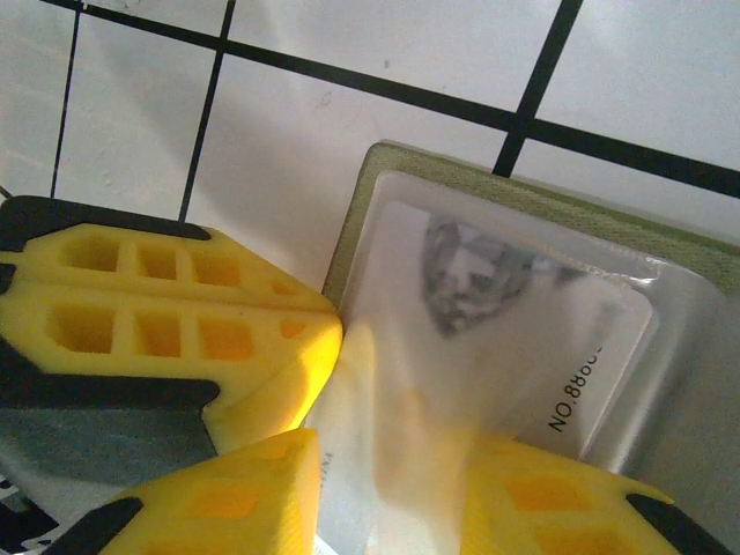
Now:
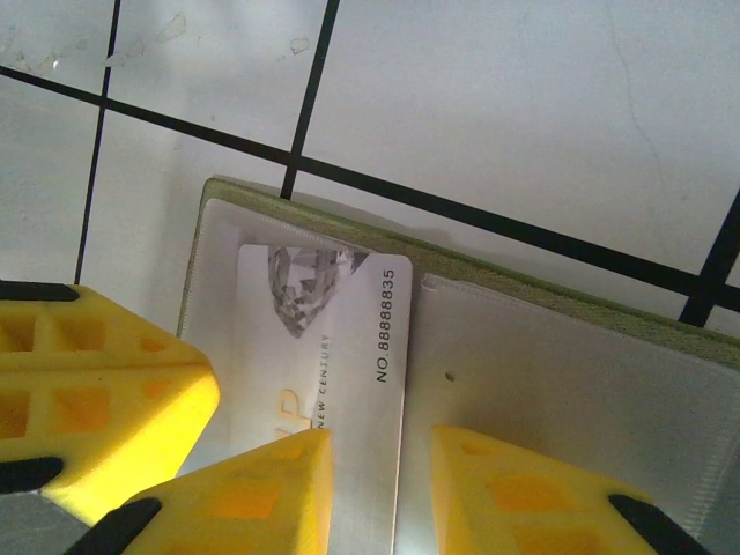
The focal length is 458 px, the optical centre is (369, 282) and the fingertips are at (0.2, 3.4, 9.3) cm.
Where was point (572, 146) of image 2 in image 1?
out of view
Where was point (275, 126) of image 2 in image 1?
[493, 75]
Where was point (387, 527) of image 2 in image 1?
out of view
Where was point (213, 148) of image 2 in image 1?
[383, 104]
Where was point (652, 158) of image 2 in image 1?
out of view
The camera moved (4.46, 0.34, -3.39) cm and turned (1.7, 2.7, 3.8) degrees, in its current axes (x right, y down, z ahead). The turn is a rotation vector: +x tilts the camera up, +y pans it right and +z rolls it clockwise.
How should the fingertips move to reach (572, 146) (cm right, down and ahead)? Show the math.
Same point in image 1: out of view, so can't triangulate
Estimated depth ≈ 9.0 cm
Right of the camera = (x - centre x) * depth / focal length = (572 - 369) * 9.0 / 458 = 4.0 cm
Down from the camera = (y - centre y) * depth / focal length = (146 - 282) * 9.0 / 458 = -2.7 cm
From the fingertips = (right, down, depth) - fingertips = (4.0, -2.7, 9.0) - (0.2, 3.4, 9.3) = (3.8, -6.1, -0.3) cm
If I closed now, would that point be between the fingertips? no
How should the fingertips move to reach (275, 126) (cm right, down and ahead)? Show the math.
Same point in image 1: (493, 75)
Lens distortion: small
Without the rotation = (493, 75) rotated by (-1.7, -2.7, -3.8) degrees = (456, 86)
Disparity in x = 456 - 275 = 181 px
Pixels from centre = 456 - 369 = 87 px
Depth = (focal length * move right - pixels from centre * move ahead) / disparity = (458 * 4.46 - 87 * (-3.39)) / 181 = (2042.68 - (-294.93)) / 181 = 2337.61 / 181 = 12.9 cm
Right of the camera = (x - centre x) * depth / focal length = (275 - 369) * 12.9 / 458 = -2.6 cm
Down from the camera = (y - centre y) * depth / focal length = (126 - 282) * 12.9 / 458 = -4.4 cm
From the fingertips = (right, down, depth) - fingertips = (-2.6, -4.4, 12.9) - (0.2, 3.4, 9.3) = (-2.8, -7.8, 3.6) cm
If I closed now, would that point be between the fingertips? no
